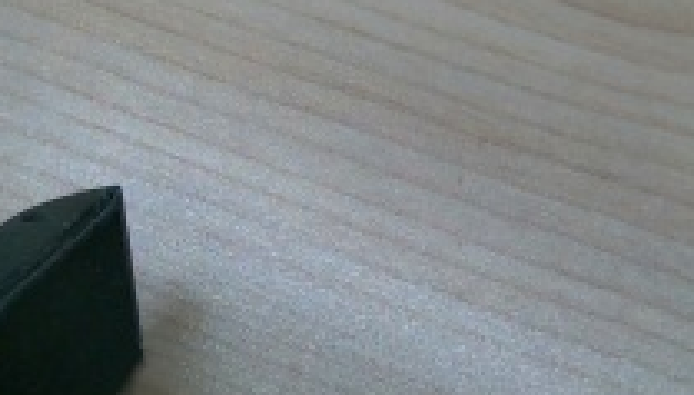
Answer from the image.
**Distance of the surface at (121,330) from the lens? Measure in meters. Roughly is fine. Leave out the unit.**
0.08

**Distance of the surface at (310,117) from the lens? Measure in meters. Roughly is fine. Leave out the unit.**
0.11

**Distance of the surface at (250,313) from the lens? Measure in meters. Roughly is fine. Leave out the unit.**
0.10

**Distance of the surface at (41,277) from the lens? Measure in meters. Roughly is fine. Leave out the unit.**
0.07

